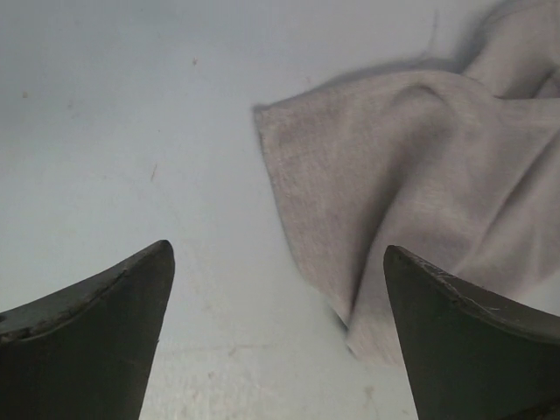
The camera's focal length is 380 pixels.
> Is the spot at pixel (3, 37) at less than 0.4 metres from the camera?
Yes.
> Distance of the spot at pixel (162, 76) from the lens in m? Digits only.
0.205
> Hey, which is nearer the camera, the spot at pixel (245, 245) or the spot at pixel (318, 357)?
spot at pixel (245, 245)
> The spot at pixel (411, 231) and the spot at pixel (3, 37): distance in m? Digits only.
0.265
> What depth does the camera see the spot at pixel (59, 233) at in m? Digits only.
0.192
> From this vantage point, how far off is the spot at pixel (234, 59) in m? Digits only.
0.222
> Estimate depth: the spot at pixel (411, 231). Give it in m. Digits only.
0.276
